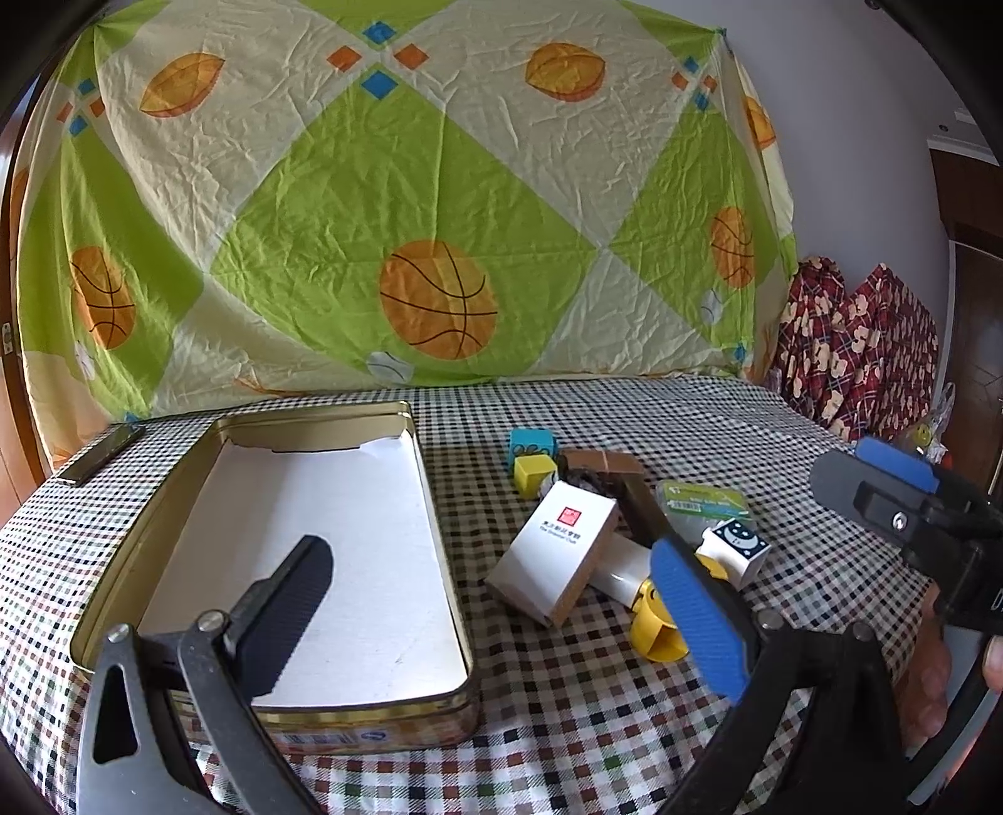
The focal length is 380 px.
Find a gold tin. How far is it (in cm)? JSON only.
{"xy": [444, 720], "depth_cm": 10.6}
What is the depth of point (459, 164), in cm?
39.9
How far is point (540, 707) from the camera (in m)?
0.138
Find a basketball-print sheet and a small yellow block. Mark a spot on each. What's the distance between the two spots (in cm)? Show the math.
Basketball-print sheet: pixel (262, 196), depth ~ 34.2 cm
Small yellow block: pixel (531, 471), depth ~ 29.5 cm
Offset across the image ~ 44.1 cm
Depth offset = 34.2 - 29.5 = 4.7 cm
Total distance = sqrt(offset across the image**2 + depth offset**2) = sqrt(44.1**2 + 4.7**2) = 44.3 cm
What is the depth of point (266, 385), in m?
0.467
